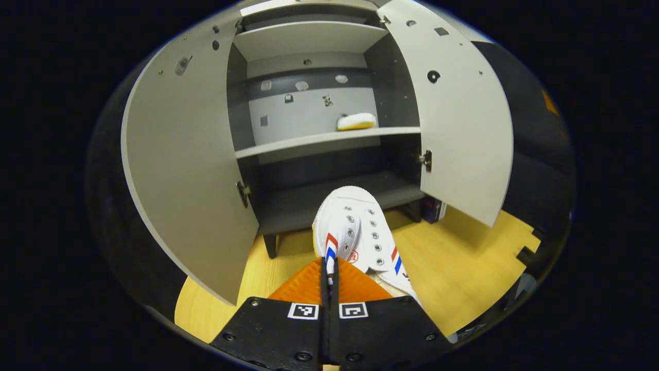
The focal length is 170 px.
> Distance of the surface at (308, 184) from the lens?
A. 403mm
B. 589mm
B
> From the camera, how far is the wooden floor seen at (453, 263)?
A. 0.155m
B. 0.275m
B
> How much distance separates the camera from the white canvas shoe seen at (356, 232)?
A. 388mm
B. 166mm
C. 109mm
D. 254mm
B
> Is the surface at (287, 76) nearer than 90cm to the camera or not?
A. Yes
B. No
A
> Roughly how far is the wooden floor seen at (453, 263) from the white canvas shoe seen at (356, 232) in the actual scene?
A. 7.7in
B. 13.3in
B
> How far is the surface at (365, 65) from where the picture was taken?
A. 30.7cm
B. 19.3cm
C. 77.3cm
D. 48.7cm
D
